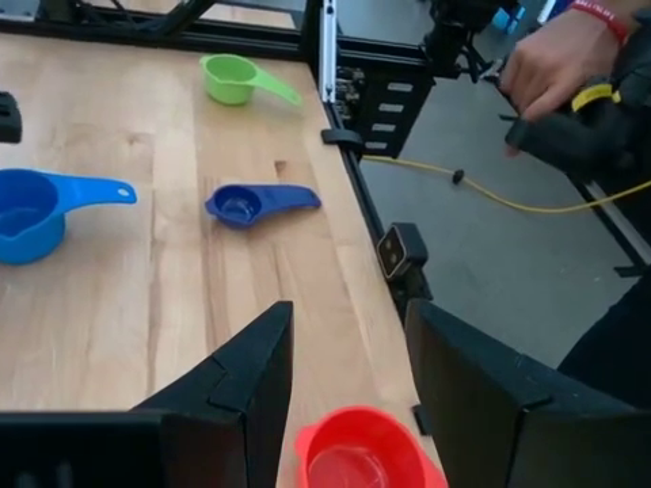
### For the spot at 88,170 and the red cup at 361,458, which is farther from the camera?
The spot at 88,170

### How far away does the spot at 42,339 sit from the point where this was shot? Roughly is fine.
Approx. 34cm

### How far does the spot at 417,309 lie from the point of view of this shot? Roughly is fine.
Approx. 10cm

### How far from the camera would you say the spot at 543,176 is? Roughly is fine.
Approx. 223cm

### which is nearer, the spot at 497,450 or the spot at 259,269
The spot at 497,450

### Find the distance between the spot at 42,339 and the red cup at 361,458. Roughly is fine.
Approx. 26cm

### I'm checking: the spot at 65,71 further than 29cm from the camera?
Yes

